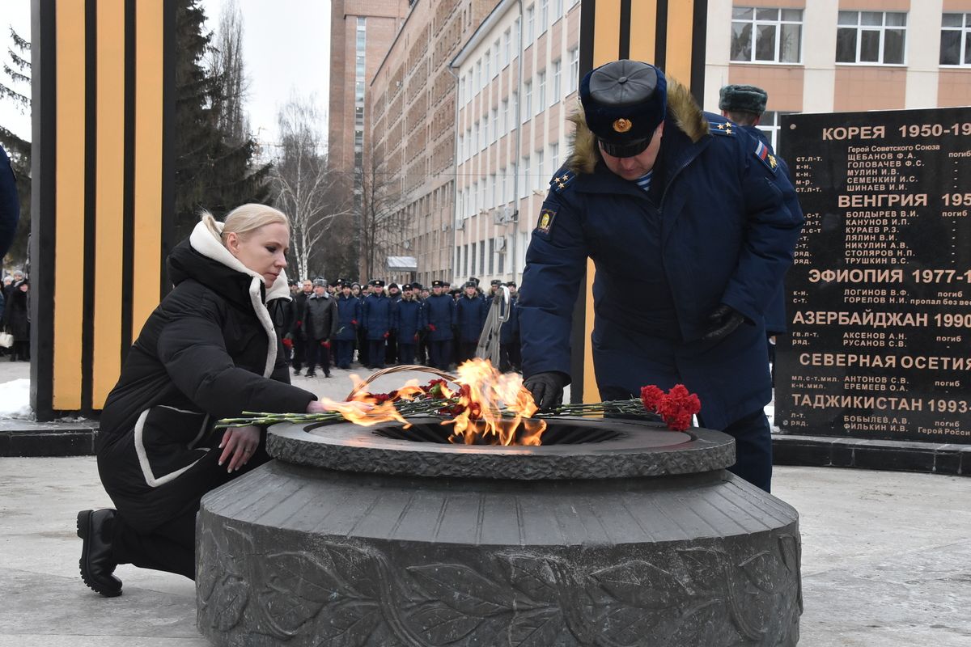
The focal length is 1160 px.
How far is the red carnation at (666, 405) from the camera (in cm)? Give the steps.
Opposite edges: (642, 404), (700, 404)
Physical size ≈ 18.1 cm
Size in the image = 700 - 642 = 58 px
Depth = focal length * physical size / size in the image = 1160 * 18.1 / 58 = 362.0 cm
